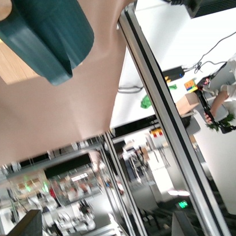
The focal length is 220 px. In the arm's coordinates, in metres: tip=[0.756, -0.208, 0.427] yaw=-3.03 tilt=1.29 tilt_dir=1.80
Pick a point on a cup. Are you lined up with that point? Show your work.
Cup: pixel (45, 34)
Going straight down, the gripper lands at: (53, 79)
Gap right in the image ≈ 0.009 m (measured in the arm's xy plane; from this camera angle, the point appears left of the landing spot)
Gap up in the image ≈ 0.017 m
Image right, in the arm's axes = (cos(yaw), sin(yaw)) = (cos(-3.03), sin(-3.03)) = (-0.994, -0.111)
Image up, in the arm's axes = (-sin(yaw), cos(yaw)) = (0.111, -0.994)
Move = gap right · image right + gap up · image up = 0.009 · (-0.994, -0.111) + 0.017 · (0.111, -0.994) = (-0.007, -0.018) m
Target = tip + move = (0.756, -0.208) + (-0.007, -0.018) = (0.749, -0.226) m
Distance to move = √((-0.007)² + (-0.018)²) = 0.019 m
Lined up (within 0.02 m)? 0.019 < 0.02, so yes
